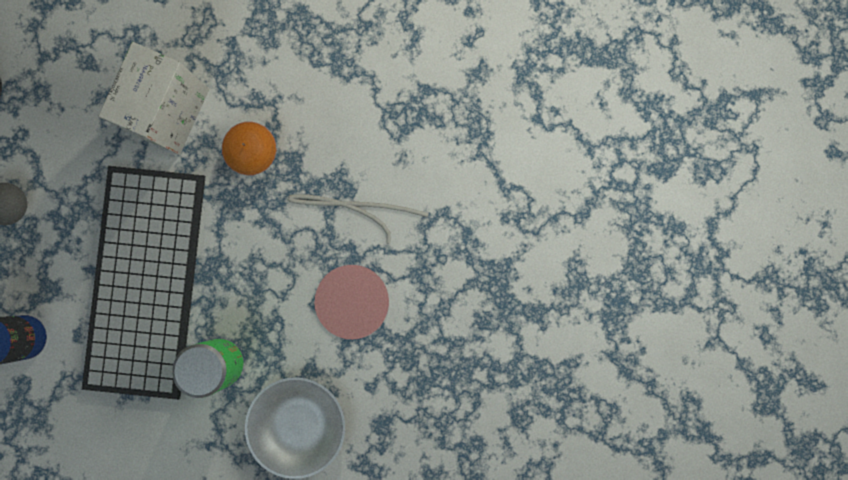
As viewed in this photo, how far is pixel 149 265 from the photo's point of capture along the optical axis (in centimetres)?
130.0

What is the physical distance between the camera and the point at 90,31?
4.370ft

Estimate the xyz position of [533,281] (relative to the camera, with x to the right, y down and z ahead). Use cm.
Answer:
(14.7, 5.6, 131.6)

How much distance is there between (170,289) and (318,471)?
1.019 feet

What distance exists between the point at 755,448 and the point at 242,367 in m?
0.693

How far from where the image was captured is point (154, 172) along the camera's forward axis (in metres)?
1.309

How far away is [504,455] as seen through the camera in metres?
1.305

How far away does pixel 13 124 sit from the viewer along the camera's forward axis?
1326mm

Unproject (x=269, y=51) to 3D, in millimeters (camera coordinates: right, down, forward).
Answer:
(-210, -257, 1331)

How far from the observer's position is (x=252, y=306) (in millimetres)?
1315

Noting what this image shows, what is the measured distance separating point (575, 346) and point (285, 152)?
0.471 m

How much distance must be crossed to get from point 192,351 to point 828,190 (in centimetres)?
86.4

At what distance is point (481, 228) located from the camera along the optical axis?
1319mm

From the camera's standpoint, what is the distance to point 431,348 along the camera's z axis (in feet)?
4.304

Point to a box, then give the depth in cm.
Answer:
(154, 98), 116.5 cm
